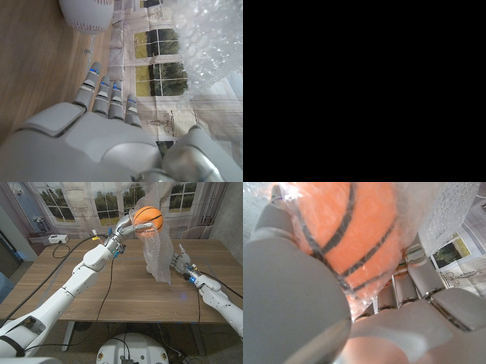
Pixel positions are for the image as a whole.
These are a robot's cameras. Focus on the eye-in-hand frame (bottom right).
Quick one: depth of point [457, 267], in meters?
About 0.524 meters
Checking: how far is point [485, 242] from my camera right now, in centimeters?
About 49.6 centimeters
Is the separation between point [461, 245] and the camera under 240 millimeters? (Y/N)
N
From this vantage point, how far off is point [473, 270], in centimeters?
About 48.6 centimeters
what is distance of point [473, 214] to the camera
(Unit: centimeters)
About 56.6 centimeters
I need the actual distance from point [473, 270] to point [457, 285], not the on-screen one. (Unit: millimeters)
About 83 millimeters
